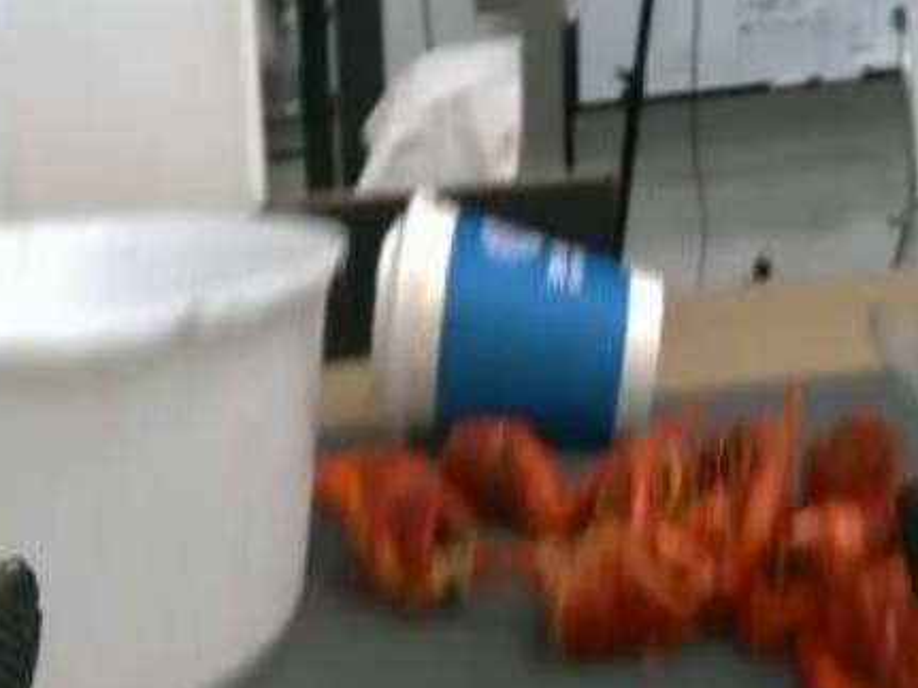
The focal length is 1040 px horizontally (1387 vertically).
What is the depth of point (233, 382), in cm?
27.6
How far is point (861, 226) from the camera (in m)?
2.800
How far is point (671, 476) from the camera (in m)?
0.367
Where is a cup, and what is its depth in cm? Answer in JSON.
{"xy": [505, 320], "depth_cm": 45.3}
